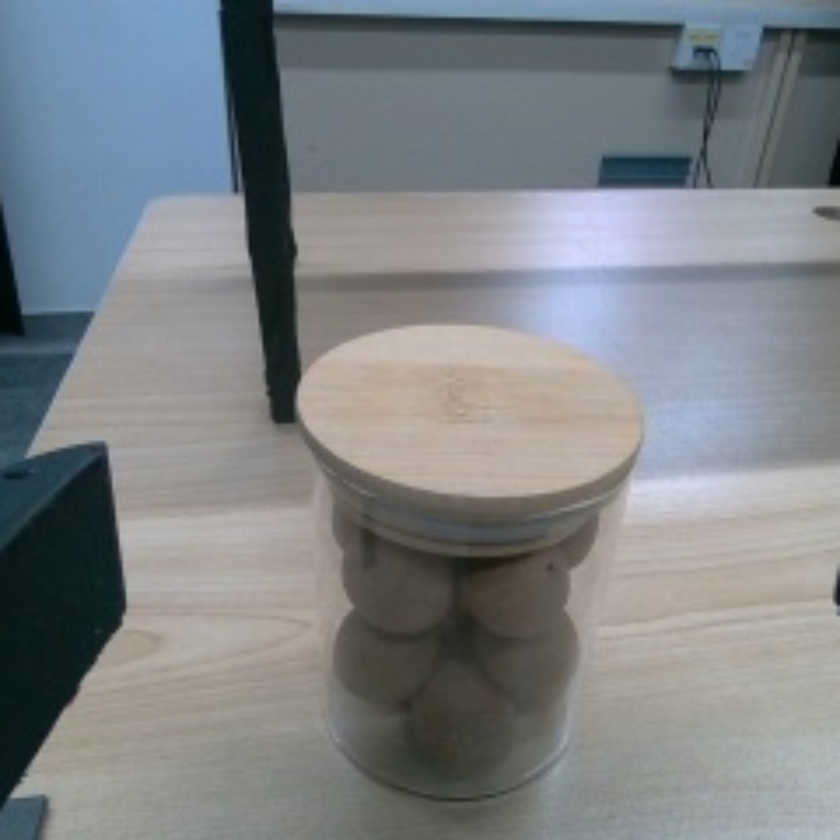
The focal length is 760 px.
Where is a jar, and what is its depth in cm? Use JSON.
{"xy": [467, 428], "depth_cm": 15.3}
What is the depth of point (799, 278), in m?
0.46
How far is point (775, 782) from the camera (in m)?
0.18
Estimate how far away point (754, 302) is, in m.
0.43
